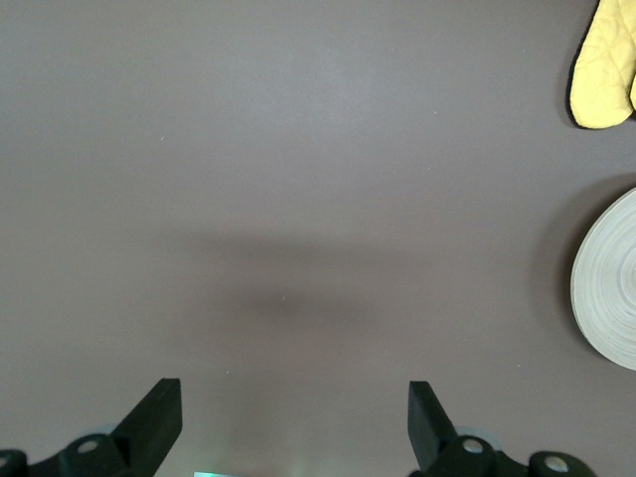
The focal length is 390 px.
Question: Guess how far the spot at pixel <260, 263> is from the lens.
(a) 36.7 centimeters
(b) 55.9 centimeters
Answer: (b) 55.9 centimeters

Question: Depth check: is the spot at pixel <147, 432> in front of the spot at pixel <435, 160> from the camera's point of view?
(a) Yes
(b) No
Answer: (a) Yes

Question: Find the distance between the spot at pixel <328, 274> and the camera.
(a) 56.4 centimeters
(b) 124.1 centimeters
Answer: (a) 56.4 centimeters

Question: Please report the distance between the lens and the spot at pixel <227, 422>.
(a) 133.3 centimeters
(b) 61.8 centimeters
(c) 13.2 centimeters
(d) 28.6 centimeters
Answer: (b) 61.8 centimeters

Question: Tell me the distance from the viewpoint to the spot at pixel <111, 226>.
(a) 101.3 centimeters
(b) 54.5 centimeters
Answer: (b) 54.5 centimeters

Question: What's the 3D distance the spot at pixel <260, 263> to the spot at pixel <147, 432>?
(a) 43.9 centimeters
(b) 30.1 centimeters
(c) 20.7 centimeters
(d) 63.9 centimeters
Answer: (a) 43.9 centimeters

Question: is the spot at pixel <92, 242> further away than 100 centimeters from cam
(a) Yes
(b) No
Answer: (b) No

